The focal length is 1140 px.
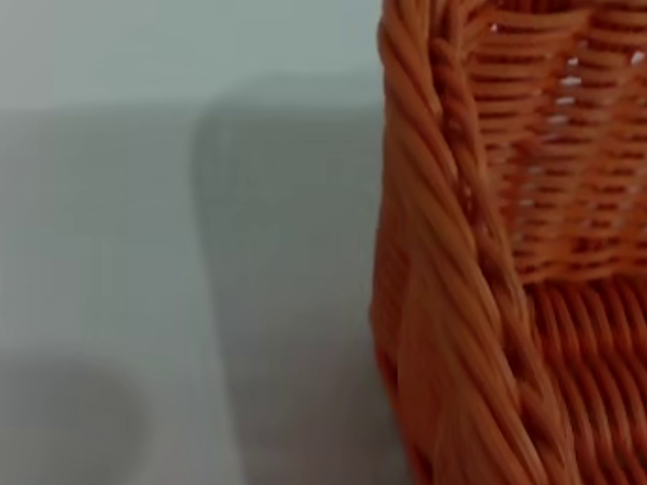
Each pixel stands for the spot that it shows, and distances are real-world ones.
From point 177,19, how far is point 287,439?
12.3 centimetres

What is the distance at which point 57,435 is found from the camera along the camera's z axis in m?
0.247

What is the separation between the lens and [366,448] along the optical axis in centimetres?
27.0

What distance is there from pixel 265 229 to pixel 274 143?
2.8 cm

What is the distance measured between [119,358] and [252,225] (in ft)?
0.168

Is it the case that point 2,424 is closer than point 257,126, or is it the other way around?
point 2,424

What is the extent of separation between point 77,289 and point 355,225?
0.250ft

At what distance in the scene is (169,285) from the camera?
27.3 cm

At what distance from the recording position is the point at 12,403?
0.247 m

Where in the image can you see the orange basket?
[632,293]

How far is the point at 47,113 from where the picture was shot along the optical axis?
0.285m

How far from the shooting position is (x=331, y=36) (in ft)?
1.084

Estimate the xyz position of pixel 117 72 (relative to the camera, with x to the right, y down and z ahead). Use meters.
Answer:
(-0.054, -0.045, 0.299)

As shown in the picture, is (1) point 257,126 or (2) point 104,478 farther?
(1) point 257,126

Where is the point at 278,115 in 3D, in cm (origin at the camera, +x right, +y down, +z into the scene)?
(-1.2, -3.5, 31.0)

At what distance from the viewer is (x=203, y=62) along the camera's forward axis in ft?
1.017

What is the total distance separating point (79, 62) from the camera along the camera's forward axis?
29.6cm

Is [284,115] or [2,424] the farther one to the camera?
[284,115]
